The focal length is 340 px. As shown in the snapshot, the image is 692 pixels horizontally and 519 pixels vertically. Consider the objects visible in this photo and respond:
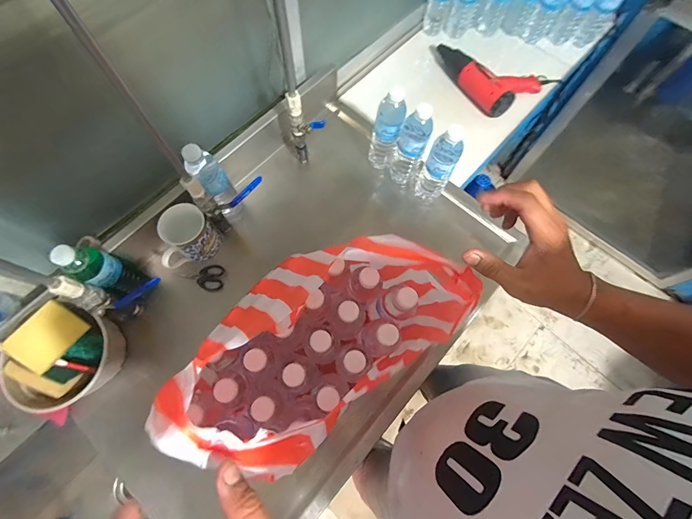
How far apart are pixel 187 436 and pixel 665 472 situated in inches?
12.15

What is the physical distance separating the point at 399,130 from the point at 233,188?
37.0 cm

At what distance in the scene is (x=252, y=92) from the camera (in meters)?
0.769

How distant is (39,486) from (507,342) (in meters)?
1.651

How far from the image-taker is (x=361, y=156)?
90.5 cm

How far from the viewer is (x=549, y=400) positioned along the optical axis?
0.336 meters

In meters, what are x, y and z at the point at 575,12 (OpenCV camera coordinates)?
(0.632, -0.679, 0.933)

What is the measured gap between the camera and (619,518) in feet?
0.686

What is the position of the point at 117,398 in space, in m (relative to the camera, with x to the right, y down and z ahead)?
(-0.441, 0.267, 0.654)

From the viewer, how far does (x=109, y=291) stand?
609 mm

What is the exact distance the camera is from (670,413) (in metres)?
0.234

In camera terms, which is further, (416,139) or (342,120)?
(342,120)

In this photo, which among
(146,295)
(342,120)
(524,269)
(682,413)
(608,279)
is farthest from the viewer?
(608,279)

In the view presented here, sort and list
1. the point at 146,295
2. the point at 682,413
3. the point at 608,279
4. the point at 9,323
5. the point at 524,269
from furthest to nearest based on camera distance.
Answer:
1. the point at 608,279
2. the point at 146,295
3. the point at 9,323
4. the point at 524,269
5. the point at 682,413

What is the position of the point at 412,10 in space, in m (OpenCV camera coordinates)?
(0.188, -0.702, 0.956)

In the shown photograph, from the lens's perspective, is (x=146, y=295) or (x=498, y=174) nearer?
(x=146, y=295)

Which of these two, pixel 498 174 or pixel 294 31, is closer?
pixel 294 31

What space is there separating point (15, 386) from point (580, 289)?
2.715ft

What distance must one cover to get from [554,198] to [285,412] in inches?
81.10

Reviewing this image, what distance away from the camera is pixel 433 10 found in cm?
96.1

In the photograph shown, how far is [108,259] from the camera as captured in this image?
582 mm

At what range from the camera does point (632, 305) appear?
36.4 cm

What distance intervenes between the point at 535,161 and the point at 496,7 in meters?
1.232
